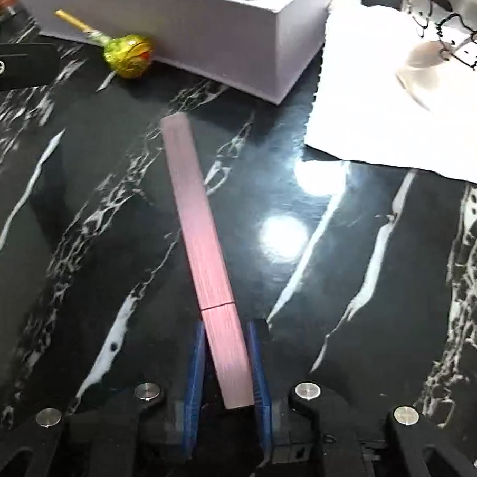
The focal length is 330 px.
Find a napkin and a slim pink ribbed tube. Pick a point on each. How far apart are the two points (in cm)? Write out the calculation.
Napkin: pixel (364, 116), depth ~ 14.4 cm
Slim pink ribbed tube: pixel (218, 309), depth ~ 13.1 cm
Gap in the image plane ~ 11.6 cm
Depth gap = 14.4 - 13.1 = 1.3 cm
Distance = sqrt(gap in the image plane**2 + depth gap**2) = sqrt(11.6**2 + 1.3**2) = 11.7 cm
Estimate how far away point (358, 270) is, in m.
0.130
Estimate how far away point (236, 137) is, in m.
0.153
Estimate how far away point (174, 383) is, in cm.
8.1
